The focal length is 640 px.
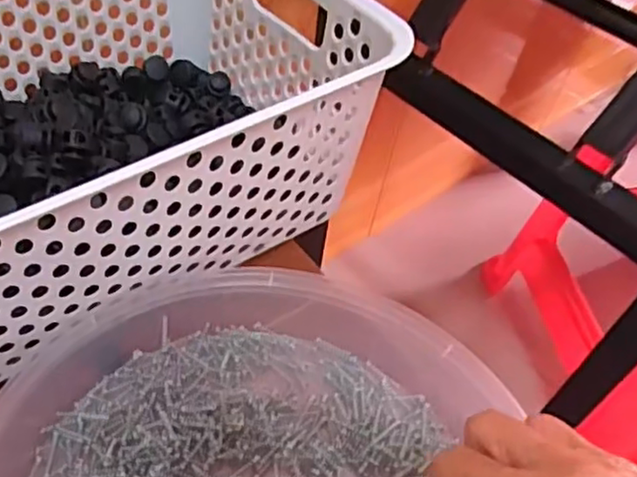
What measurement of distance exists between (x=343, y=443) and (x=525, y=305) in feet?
2.64

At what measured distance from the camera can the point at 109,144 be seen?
0.35 m

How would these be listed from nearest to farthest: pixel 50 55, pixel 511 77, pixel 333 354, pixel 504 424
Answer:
pixel 504 424
pixel 333 354
pixel 50 55
pixel 511 77

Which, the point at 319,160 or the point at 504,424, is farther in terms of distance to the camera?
the point at 319,160

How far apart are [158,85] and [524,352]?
2.480 feet

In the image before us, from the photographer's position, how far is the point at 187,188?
28.3 cm

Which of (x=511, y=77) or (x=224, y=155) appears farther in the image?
(x=511, y=77)

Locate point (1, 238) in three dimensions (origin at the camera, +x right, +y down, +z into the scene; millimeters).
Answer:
(-122, 0, 230)

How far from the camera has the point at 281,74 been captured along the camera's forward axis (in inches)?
16.72

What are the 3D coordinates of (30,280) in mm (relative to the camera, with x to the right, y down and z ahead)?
(-123, 17, 254)

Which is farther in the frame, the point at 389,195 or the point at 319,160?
the point at 389,195

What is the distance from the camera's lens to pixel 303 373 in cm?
31.6

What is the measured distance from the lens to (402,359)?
33.9 cm

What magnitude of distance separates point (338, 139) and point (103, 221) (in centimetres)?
13.5

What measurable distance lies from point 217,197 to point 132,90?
17.1 cm

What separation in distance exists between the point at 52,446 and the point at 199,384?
0.08 metres

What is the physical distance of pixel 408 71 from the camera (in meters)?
0.56

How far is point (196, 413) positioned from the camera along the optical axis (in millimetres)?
286

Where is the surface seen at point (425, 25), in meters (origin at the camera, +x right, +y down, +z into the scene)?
(0.078, -0.162, 0.549)

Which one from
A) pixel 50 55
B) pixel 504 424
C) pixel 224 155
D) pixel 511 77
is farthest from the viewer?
pixel 511 77

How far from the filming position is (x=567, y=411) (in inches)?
21.51

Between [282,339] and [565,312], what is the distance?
667 mm

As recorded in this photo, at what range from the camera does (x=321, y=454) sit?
0.917ft
